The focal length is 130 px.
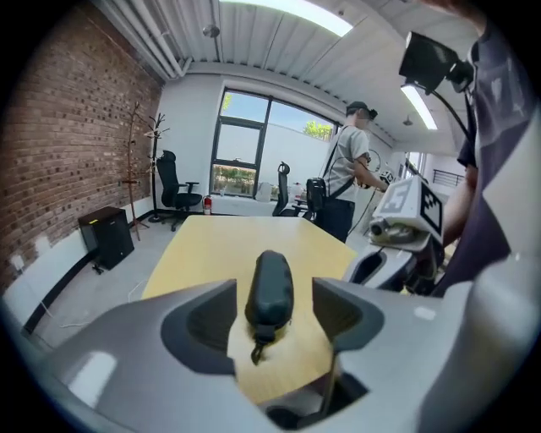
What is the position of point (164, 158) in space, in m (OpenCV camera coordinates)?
(-1.568, -0.818, 1.424)

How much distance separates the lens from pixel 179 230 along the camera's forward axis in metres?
0.37

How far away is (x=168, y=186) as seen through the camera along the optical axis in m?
1.49

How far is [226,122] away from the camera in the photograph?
2.03 meters

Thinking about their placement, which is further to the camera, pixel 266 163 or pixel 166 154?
pixel 266 163

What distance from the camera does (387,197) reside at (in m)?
0.16

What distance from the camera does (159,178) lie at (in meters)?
1.78

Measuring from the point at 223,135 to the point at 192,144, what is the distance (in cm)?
62.7

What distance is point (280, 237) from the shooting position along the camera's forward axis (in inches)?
18.29

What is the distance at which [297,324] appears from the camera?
16.6cm

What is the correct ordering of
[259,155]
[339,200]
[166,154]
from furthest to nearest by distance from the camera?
1. [259,155]
2. [166,154]
3. [339,200]

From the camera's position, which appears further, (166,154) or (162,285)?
(166,154)

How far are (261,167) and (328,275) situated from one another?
99.25 inches

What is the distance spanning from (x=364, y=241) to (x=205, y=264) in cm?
299.5

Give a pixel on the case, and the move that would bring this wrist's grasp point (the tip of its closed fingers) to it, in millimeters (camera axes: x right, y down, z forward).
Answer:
(271, 283), offset (-9, 46, 59)

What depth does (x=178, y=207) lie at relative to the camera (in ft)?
5.52

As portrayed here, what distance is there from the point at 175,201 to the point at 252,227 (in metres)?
1.65

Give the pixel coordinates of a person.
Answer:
(347, 170)

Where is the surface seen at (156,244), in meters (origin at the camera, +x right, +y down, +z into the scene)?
(-1.413, 0.369, 1.214)
